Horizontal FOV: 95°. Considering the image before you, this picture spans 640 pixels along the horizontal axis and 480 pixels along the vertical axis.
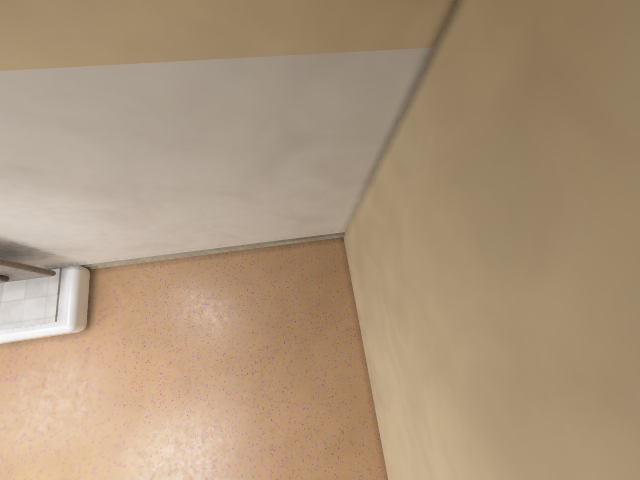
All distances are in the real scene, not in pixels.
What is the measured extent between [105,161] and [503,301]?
1.402m

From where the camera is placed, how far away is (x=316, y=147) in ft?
4.069

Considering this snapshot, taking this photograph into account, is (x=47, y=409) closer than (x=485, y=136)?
No

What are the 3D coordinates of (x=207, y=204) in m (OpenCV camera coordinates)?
(-0.615, -0.194, 1.596)

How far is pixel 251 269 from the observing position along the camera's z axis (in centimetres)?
242.4

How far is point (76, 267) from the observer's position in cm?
217.6

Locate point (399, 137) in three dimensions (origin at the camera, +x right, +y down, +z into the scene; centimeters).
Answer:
(31.8, -41.0, 116.7)

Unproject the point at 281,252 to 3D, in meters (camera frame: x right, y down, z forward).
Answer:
(-0.328, 0.106, 2.484)

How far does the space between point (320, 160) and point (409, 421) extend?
136.5cm

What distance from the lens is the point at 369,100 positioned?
101.9 cm

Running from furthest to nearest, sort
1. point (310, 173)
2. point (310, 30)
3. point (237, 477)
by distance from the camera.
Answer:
point (237, 477)
point (310, 173)
point (310, 30)

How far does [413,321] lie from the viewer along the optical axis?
126.1cm

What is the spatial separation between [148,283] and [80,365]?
2.338ft

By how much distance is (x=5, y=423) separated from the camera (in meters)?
1.998

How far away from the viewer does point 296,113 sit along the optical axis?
3.364 feet

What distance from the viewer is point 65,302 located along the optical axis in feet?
6.824

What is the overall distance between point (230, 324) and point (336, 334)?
83.9cm

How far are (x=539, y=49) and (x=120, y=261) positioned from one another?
2.685 meters

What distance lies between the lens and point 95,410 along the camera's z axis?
2.058m

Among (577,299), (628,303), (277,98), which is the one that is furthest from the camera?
(277,98)

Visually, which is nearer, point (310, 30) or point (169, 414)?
point (310, 30)

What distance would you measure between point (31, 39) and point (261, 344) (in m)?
2.050

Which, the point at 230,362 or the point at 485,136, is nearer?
the point at 485,136
